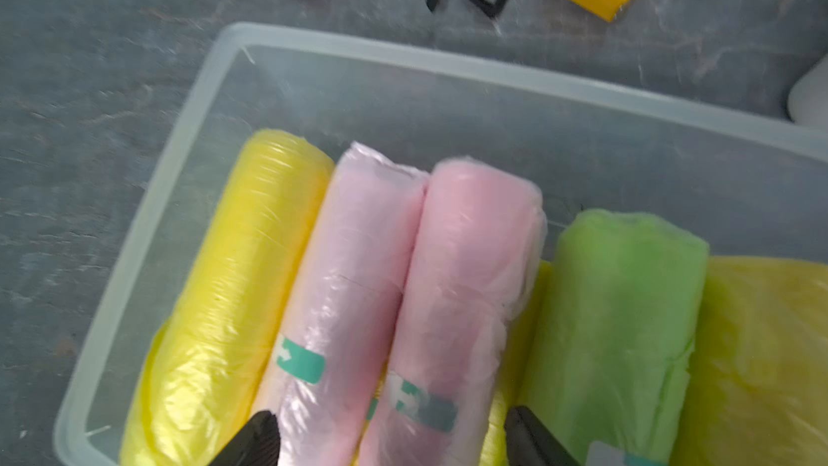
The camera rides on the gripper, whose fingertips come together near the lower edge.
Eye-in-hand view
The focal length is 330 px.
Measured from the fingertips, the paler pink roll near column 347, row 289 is 6 centimetres away.
